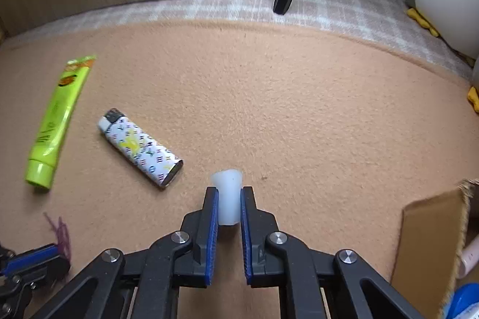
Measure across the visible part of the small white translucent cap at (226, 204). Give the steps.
Real size ≈ 3.3 cm
Edges: (226, 169), (226, 226)
Apparent size = 226 - 169 = 57 px
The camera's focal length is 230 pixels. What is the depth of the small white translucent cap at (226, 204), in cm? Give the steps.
Distance = focal length * real size / apparent size = 230 * 3.3 / 57 = 13.3 cm
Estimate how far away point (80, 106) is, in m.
0.191
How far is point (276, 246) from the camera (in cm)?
7.3
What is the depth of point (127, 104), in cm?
18.3
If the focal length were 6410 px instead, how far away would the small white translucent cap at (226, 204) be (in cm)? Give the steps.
Distance = focal length * real size / apparent size = 6410 * 3.3 / 57 = 371.1 cm
